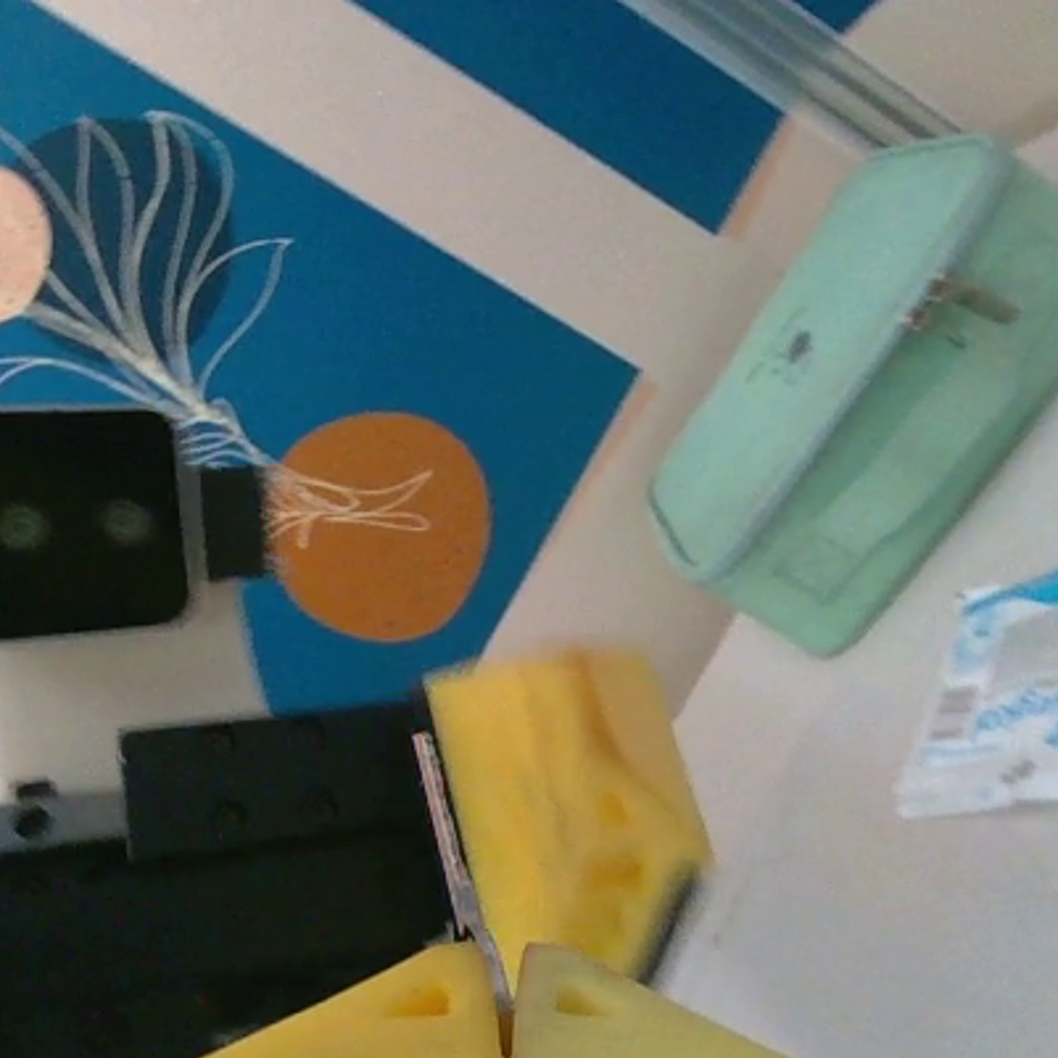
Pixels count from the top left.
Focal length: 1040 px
[INFO] estimated width of the mint-green zip pouch (metres): 0.235
[INFO] the mint-green zip pouch distance to camera (metres): 0.465
